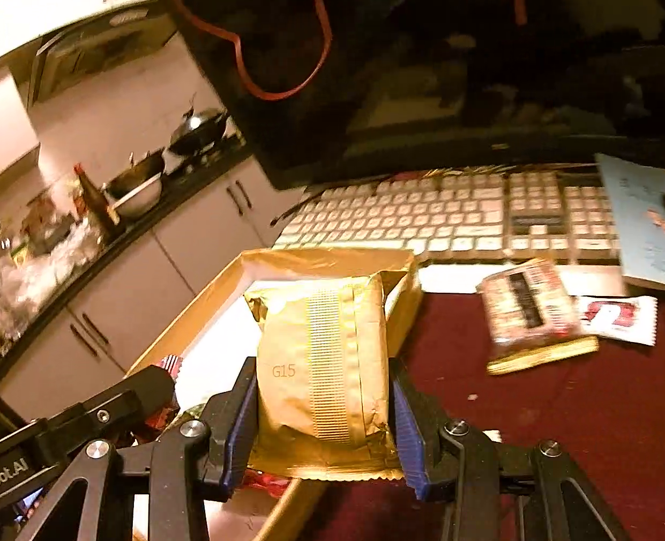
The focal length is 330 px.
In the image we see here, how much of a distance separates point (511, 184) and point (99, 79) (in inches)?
69.11

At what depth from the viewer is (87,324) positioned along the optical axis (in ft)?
2.599

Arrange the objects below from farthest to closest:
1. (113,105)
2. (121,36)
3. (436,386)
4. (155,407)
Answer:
1. (113,105)
2. (121,36)
3. (436,386)
4. (155,407)

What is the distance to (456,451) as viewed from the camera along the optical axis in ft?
0.228

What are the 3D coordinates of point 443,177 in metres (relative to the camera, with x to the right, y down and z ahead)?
(0.135, -0.112, 0.373)

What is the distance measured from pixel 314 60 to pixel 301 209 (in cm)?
20.5

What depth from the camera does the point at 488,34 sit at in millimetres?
238

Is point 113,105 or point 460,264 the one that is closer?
point 460,264

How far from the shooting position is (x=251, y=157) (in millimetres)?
1314

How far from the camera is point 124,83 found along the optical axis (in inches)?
48.13

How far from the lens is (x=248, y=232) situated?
1311 millimetres

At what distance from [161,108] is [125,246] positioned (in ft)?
3.152

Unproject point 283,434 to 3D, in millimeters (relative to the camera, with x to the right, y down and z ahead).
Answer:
(-16, 52, 96)

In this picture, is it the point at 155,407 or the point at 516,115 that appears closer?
the point at 155,407

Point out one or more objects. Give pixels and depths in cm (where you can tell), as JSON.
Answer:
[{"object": "gold pouch", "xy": [321, 368], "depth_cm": 10.0}, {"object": "black monitor", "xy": [473, 45], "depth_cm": 25.5}, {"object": "banded packet", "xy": [533, 318], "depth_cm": 20.3}, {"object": "dark red cloth", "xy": [607, 420]}, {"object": "white keyboard", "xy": [447, 217], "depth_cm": 33.1}, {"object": "white-and-red sachet", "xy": [619, 318]}]

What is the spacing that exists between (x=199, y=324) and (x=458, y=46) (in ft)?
1.361

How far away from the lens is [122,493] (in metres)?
0.055

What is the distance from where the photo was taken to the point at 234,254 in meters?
1.262
